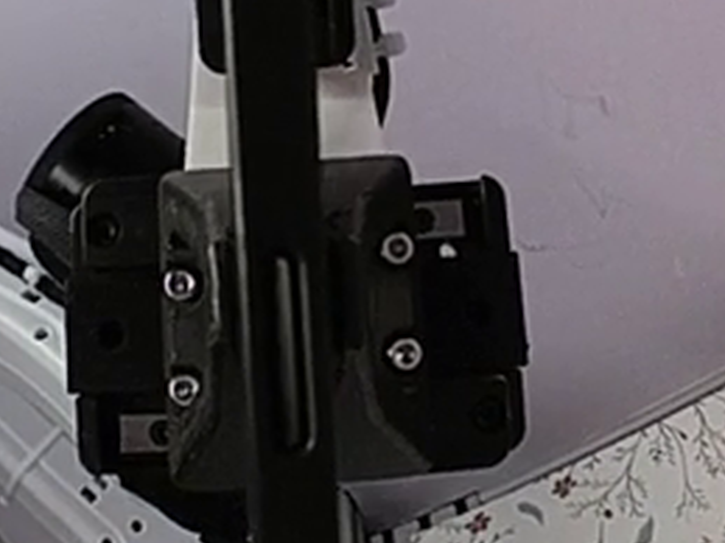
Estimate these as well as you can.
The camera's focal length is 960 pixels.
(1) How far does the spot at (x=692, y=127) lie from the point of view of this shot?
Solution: 64.3 cm
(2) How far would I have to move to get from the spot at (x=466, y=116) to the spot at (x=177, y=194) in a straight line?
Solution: 46.2 cm
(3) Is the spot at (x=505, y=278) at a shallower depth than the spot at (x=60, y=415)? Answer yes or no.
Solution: yes
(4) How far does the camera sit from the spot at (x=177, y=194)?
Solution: 18.8 cm
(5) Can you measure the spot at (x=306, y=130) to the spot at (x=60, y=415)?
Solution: 30.8 cm
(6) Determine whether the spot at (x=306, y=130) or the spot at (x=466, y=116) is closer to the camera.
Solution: the spot at (x=306, y=130)
